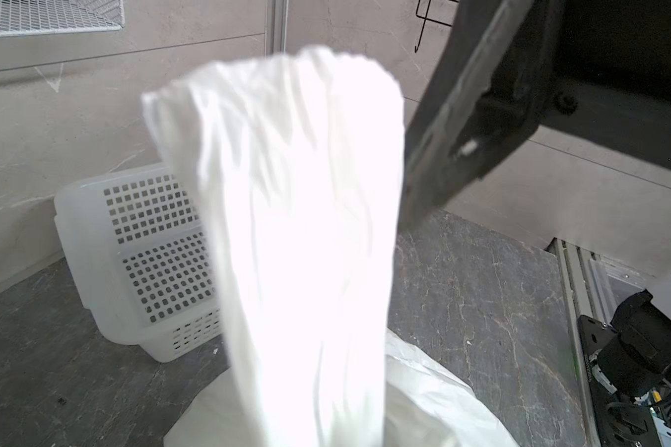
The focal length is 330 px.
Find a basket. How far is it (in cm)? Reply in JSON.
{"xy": [125, 216], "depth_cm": 46.5}
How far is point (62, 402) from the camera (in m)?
0.326
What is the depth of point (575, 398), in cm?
44.7
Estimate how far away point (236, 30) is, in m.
0.654
